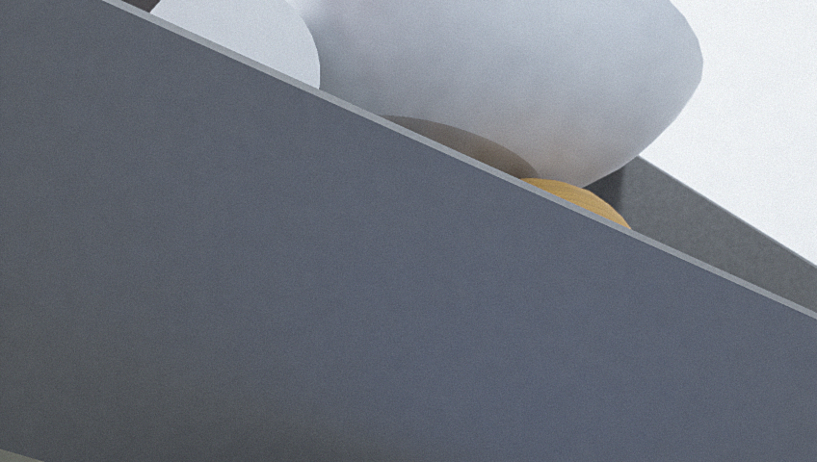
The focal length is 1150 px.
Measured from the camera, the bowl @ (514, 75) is 29.1 cm away.
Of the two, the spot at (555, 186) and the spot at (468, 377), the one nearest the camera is the spot at (468, 377).
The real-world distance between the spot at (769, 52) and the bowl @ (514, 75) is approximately 292.2 cm.
